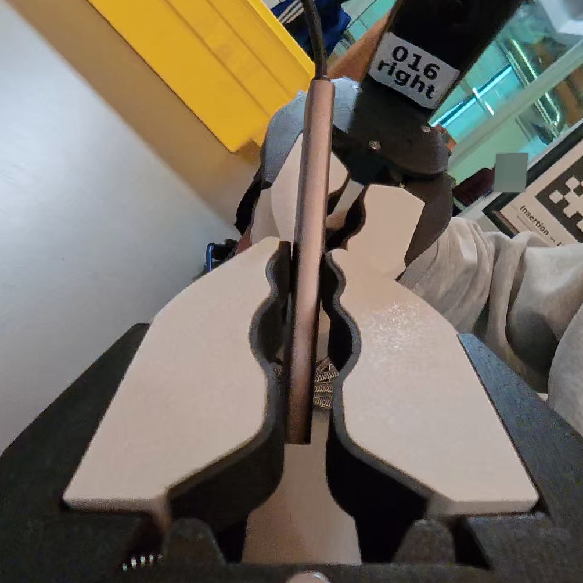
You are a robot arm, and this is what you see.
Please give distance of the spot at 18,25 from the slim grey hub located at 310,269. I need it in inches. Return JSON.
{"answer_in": 10.8}

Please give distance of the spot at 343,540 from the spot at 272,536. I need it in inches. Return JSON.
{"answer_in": 1.9}

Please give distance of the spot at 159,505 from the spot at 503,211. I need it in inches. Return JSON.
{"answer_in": 39.3}

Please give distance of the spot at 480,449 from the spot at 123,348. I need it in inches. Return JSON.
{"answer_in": 2.6}

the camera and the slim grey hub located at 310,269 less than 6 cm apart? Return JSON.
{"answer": false}

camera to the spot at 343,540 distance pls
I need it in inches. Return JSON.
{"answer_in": 8.3}

